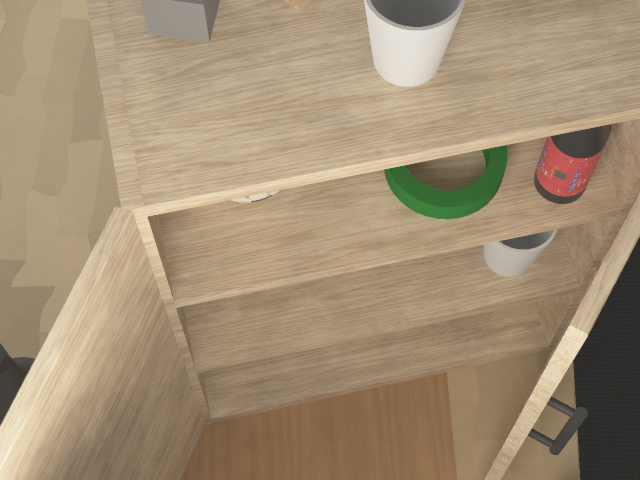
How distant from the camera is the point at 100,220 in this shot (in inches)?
56.38

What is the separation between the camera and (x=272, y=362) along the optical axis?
1.34 meters

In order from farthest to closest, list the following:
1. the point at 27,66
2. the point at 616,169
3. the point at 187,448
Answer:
1. the point at 27,66
2. the point at 187,448
3. the point at 616,169

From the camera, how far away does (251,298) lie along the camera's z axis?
1176mm

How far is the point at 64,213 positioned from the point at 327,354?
378 millimetres

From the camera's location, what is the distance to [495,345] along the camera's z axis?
52.92 inches

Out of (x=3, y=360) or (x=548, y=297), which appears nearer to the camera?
(x=3, y=360)

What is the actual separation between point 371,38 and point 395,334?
58.4cm

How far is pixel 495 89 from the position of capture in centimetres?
85.7

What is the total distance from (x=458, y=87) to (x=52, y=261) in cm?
71.2

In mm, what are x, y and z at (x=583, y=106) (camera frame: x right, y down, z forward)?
(194, -98, 851)

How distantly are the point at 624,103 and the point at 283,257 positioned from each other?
316 mm

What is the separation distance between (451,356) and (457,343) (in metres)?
0.02

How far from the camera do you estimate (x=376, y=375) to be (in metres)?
1.33

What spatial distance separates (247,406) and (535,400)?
468 mm

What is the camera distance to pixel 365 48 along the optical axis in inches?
34.36

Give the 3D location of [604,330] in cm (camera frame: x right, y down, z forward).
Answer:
(57.7, 18.3, 234.7)

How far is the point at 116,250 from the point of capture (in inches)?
31.94

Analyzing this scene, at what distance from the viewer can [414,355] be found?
1.34 metres

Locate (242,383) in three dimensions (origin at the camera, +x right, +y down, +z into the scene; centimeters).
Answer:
(-8.9, 16.4, 132.6)

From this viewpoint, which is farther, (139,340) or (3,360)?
(3,360)

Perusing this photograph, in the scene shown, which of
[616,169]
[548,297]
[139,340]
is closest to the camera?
[139,340]

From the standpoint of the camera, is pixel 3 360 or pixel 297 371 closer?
pixel 3 360
